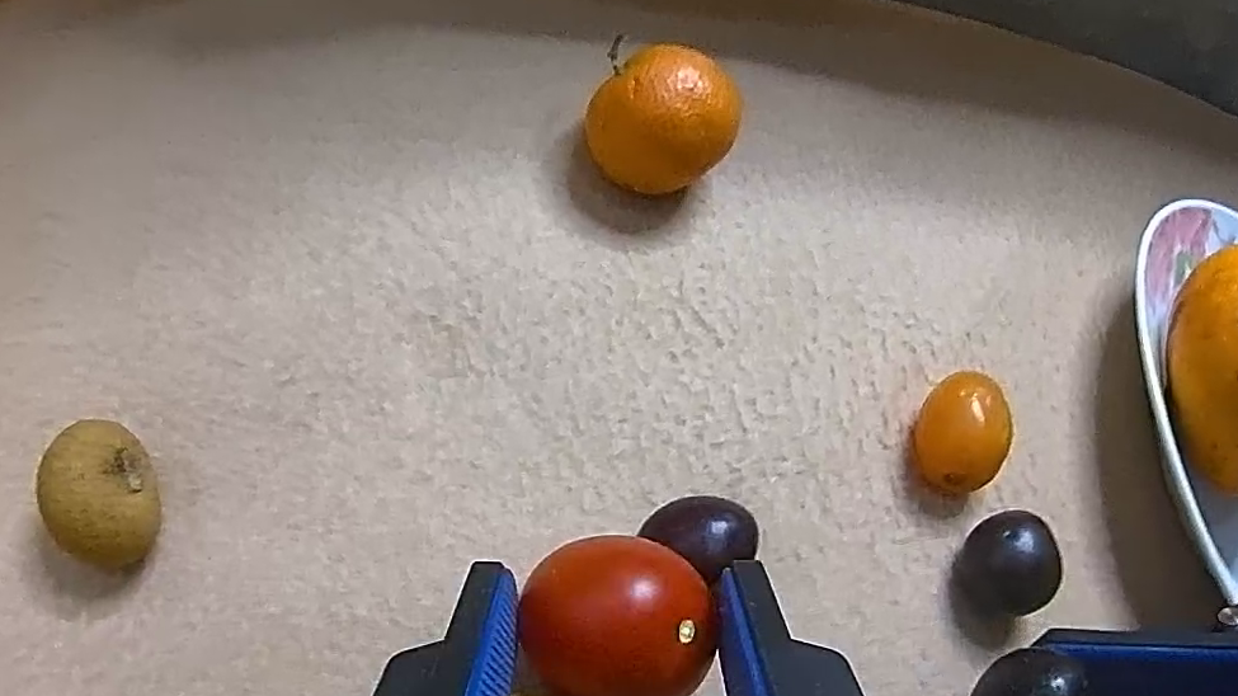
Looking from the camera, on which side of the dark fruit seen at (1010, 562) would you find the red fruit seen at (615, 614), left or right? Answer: left
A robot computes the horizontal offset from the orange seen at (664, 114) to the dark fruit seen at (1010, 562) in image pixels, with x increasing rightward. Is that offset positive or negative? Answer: positive
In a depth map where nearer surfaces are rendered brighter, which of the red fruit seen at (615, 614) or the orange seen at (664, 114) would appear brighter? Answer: the red fruit
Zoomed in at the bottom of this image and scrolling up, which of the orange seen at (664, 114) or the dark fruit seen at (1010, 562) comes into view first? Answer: the dark fruit
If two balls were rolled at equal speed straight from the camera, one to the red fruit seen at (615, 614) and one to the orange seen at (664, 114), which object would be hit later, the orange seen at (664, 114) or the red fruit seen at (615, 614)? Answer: the orange
